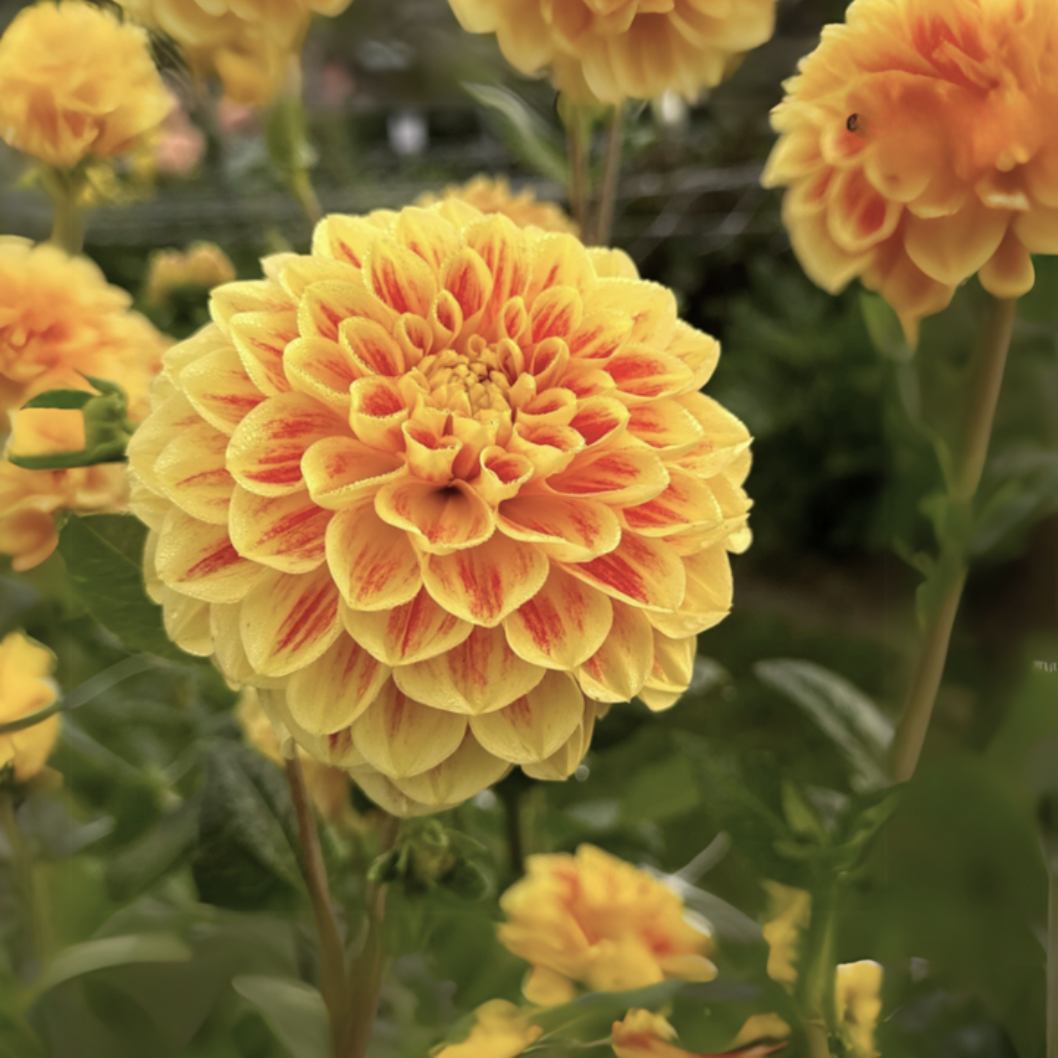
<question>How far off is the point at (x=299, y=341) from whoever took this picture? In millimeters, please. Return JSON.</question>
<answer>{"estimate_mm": 260}</answer>
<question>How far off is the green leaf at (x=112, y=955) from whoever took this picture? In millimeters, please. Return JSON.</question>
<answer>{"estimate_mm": 325}</answer>
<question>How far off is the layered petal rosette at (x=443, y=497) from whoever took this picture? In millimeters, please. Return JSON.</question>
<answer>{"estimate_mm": 270}</answer>
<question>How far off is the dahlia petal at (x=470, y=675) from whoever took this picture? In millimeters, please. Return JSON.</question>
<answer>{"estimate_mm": 260}</answer>
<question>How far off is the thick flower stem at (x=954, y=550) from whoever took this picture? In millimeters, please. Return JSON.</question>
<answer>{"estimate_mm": 324}</answer>
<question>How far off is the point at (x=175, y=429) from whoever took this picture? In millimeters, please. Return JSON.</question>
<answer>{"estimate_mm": 264}</answer>
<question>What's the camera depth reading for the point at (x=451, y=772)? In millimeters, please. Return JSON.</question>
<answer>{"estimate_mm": 264}</answer>
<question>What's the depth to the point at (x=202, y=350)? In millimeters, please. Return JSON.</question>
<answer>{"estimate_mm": 267}</answer>
